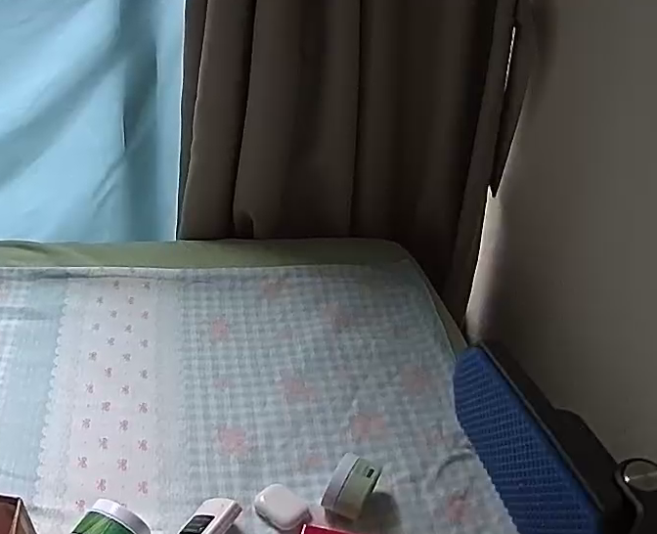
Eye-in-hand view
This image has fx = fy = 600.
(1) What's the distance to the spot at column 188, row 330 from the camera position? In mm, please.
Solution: about 835 mm
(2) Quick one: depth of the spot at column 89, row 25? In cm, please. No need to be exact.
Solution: about 91 cm
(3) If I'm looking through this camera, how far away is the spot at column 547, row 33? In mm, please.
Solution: about 867 mm
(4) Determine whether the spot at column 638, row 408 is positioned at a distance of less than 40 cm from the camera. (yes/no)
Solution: no
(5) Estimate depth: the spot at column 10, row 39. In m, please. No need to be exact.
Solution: about 0.88 m
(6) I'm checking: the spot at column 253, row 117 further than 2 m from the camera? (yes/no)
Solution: no
